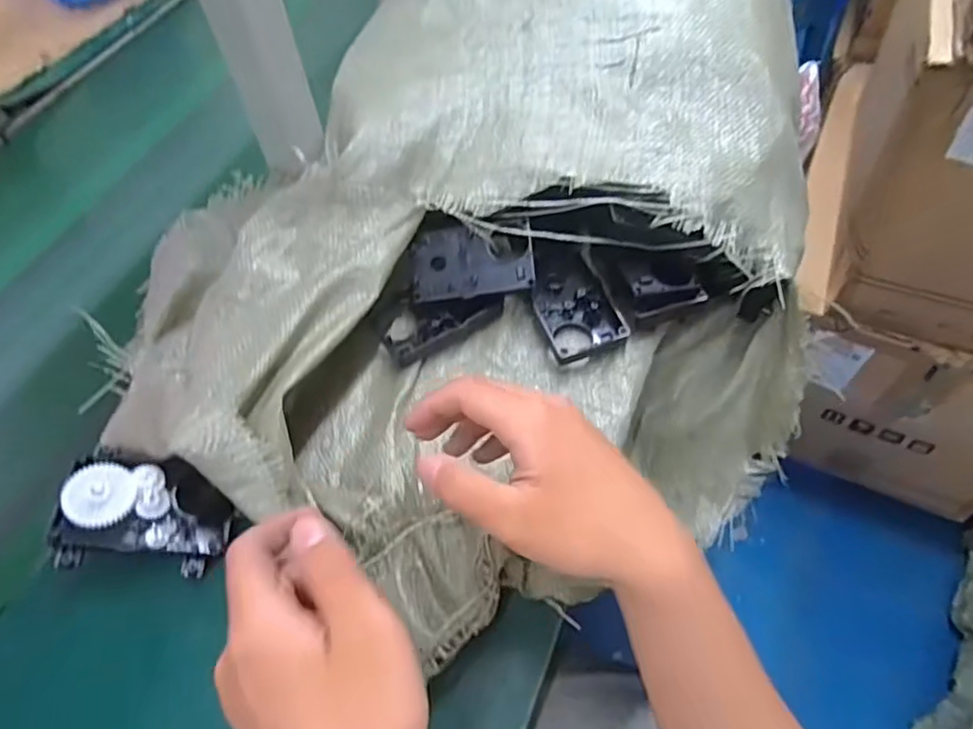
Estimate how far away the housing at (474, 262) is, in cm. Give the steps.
Edges: (411, 266), (533, 255)
Real size ≈ 9.7 cm
Size in pixels = sqrt((533 - 411)^2 + (266 - 255)^2) = 122 px
Focal length ≈ 620 px
Distance = focal length * real size / size in pixels = 620 * 9.7 / 122 = 49.3 cm
